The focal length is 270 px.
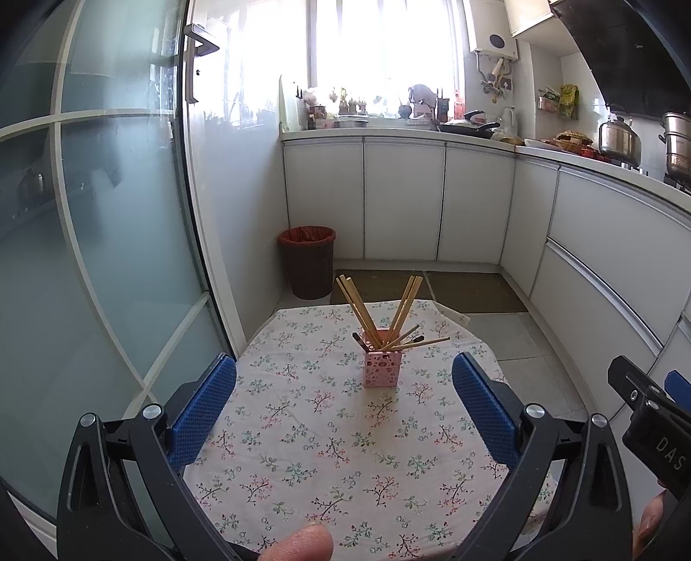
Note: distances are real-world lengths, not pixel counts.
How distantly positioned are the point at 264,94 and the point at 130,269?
993 millimetres

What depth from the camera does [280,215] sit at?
124.3cm

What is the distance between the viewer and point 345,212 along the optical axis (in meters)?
1.34

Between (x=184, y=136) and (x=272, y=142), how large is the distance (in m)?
0.80

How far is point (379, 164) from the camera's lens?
119.6 cm

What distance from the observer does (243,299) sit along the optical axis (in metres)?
0.89

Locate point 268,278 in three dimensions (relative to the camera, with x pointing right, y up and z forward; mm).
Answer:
(-338, 16, 1141)

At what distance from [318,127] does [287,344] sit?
4.799 feet

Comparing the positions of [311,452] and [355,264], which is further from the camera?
[355,264]

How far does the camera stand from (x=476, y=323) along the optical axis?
1081 millimetres

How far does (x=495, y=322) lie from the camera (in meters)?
1.07

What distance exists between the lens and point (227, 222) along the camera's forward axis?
759 mm

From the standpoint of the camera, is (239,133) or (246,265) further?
(246,265)

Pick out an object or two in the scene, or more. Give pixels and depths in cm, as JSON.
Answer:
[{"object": "floral tablecloth", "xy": [302, 452], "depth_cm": 38.8}, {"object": "pink perforated holder", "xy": [381, 367], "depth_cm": 49.3}, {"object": "white cabinets", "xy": [401, 199], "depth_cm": 127.4}, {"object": "brown bin", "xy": [308, 263], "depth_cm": 118.7}, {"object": "dark-tipped utensil", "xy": [359, 340], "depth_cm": 49.5}]

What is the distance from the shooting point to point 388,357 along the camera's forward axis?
1.572 ft

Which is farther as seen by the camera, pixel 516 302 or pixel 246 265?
pixel 516 302

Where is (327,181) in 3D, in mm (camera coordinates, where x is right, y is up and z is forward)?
(-90, 503, 1263)

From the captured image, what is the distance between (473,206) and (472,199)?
43 mm
